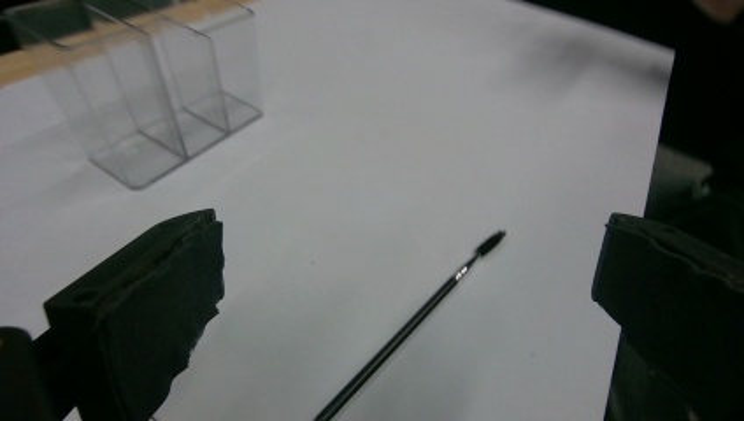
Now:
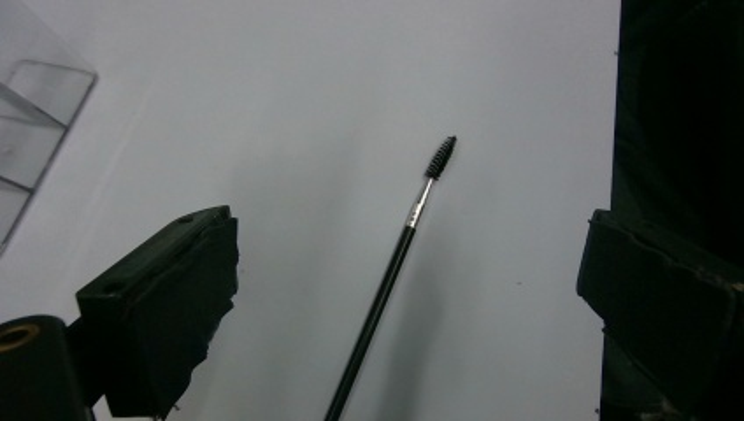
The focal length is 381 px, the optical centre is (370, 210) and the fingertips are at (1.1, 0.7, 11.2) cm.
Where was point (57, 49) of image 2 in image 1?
[251, 88]
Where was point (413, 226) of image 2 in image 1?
[457, 279]
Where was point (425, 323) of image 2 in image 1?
[437, 368]
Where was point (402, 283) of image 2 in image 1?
[431, 322]
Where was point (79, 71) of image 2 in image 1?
[253, 107]
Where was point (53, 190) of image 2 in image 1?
[199, 165]
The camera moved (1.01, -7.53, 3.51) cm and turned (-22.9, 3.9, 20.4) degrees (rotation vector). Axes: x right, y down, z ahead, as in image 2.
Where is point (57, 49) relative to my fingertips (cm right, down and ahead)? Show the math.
Match in image 1: (251, 88)
Lens distortion: small
Without the rotation = (251, 88) rotated by (22.9, -3.9, -20.4) degrees = (116, -46)
Shift in y = -46 - 49 = -95 px
Pixels from centre = -46 - 210 = -256 px
Depth = (focal length × move down - pixels from centre × move ahead) / shift = (381 × (-7.53) - (-256) × 3.51) / (-95) = (-2868.93 - (-898.56)) / (-95) = -1970.37 / (-95) = 20.7 cm
Right of the camera ≈ -17.2 cm
Down from the camera ≈ -8.8 cm
Offset = (right, down, depth) - fingertips = (-17.2, -8.8, 20.7) - (1.1, 0.7, 11.2) = (-18.3, -9.5, 9.5) cm
Would closing now pinch that exact spot? no
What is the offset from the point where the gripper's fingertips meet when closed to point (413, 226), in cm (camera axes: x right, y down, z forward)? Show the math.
Match in image 1: (457, 279)
Lens distortion: small
Without the rotation = (457, 279) rotated by (22.9, -3.9, -20.4) degrees = (423, 97)
Shift in y = 97 - 226 = -129 px
Pixels from centre = 97 - 210 = -113 px
Depth = (focal length × move down - pixels from centre × move ahead) / shift = (381 × (-7.53) - (-113) × 3.51) / (-129) = (-2868.93 - (-396.63)) / (-129) = -2472.3 / (-129) = 19.2 cm
Right of the camera = (x - centre x) × depth / focal length = (413 - 370) × 19.2 / 381 = 2.2 cm
Down from the camera = (y - centre y) × depth / focal length = (226 - 210) × 19.2 / 381 = 0.8 cm
Offset = (right, down, depth) - fingertips = (2.2, 0.8, 19.2) - (1.1, 0.7, 11.2) = (1.1, 0.1, 8.0) cm
Would closing now pinch that exact spot? no
